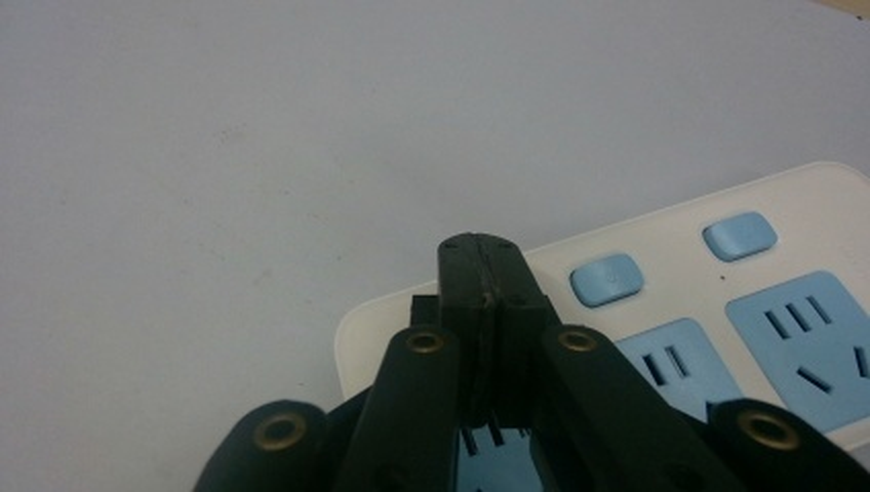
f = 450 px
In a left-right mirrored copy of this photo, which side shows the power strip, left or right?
Left

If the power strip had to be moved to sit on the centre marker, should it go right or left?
Left

